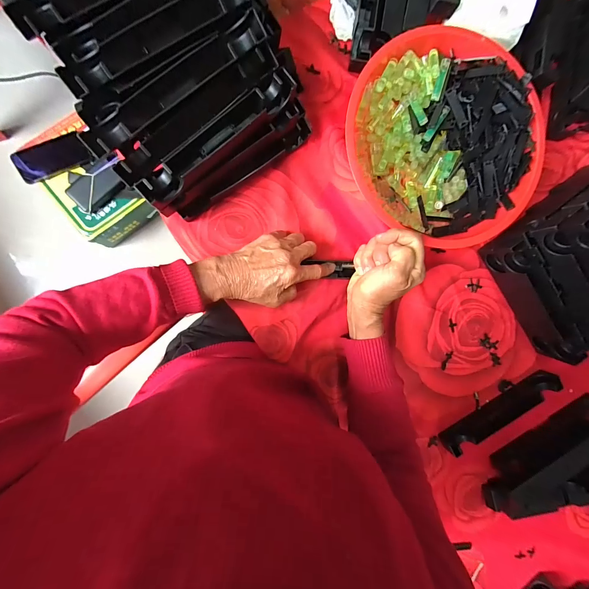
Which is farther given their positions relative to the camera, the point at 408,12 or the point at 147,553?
the point at 408,12

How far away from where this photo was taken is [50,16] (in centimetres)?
27.4

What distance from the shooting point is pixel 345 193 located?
0.403 metres

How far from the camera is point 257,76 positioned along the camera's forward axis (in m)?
0.313

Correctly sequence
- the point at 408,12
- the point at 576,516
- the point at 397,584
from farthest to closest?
the point at 576,516
the point at 408,12
the point at 397,584

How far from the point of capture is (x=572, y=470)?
0.435 metres

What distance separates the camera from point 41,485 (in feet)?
0.508

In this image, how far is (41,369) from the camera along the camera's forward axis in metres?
0.232

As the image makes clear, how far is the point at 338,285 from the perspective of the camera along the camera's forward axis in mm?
406

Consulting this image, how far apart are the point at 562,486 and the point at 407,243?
0.442m

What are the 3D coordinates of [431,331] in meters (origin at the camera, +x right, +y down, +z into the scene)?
(0.202, 0.055, 0.433)

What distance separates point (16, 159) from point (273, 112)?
782mm

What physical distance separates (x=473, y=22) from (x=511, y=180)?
209mm

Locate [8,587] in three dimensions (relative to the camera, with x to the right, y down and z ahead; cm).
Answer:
(-11.4, 11.7, 11.8)

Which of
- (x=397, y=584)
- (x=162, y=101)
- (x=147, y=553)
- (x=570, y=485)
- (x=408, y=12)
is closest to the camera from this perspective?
(x=147, y=553)

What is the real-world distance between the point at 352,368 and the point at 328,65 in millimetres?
408

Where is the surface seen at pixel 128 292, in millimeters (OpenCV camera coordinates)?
(-164, -2, 292)

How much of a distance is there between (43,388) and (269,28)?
419mm

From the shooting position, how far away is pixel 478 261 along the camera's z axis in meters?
0.437

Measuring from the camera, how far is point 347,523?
203 mm

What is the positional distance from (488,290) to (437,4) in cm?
38.4

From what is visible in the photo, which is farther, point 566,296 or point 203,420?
point 566,296

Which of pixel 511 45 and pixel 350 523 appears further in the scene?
pixel 511 45
